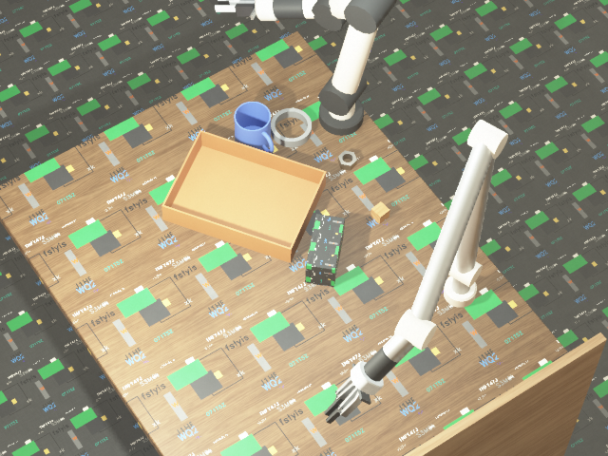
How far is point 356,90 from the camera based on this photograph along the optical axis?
12.625 ft

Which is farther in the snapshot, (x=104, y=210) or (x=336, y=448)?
(x=104, y=210)

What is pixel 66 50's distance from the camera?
4902mm

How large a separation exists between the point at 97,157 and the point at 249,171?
1.155 feet

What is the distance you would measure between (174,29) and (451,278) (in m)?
1.59

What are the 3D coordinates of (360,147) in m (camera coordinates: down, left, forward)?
(-0.186, -0.131, 3.924)

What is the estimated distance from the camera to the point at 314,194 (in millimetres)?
3784

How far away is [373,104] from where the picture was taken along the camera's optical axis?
15.824 feet

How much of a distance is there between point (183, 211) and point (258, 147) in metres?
0.23

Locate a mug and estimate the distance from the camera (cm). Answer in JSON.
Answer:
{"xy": [254, 126], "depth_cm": 394.3}

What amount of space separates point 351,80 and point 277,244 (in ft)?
1.33

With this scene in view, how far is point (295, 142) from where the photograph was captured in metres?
3.91

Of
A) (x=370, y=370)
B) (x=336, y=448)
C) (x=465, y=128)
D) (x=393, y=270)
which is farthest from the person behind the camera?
(x=465, y=128)

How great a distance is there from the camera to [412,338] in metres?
3.09

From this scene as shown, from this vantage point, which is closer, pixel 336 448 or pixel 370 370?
pixel 370 370

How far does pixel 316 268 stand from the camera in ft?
12.03

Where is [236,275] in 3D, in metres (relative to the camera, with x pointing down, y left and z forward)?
(0.106, 0.150, 3.736)

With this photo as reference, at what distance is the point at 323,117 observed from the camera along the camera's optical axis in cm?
392.4
